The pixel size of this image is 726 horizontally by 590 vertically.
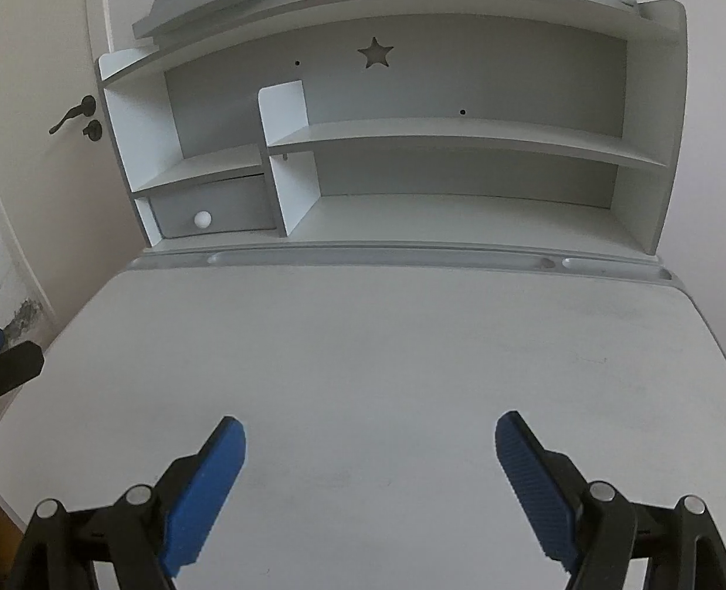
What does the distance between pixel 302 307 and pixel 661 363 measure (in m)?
0.34

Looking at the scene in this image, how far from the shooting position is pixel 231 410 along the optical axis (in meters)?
0.25

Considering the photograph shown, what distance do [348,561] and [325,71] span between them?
0.57 m

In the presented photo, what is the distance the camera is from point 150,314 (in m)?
0.38

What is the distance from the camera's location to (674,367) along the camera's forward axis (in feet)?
0.73

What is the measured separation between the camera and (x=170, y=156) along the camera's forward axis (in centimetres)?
55.1

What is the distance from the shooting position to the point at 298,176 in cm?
49.7

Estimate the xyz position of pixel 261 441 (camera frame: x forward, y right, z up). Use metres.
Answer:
(0.228, -0.072, -0.101)

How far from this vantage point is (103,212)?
2.410 ft

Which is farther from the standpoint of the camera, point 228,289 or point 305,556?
point 228,289

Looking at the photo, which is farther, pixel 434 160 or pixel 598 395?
pixel 434 160

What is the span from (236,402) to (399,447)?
132mm

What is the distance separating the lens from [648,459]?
0.17m

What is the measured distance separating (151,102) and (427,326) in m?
0.58

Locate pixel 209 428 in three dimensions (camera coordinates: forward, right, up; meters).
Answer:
(0.240, -0.117, -0.098)

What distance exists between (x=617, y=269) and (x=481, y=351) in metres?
0.23

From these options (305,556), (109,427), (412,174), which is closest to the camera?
(305,556)

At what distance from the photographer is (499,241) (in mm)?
410

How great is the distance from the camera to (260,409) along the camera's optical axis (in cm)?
25.2

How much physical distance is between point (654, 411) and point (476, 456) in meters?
0.15

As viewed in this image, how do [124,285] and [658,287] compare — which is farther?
[124,285]

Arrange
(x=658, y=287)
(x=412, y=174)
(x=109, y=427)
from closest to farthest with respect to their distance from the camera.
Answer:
(x=109, y=427), (x=658, y=287), (x=412, y=174)

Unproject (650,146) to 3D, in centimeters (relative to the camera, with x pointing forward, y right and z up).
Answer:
(32.6, 36.9, 20.5)
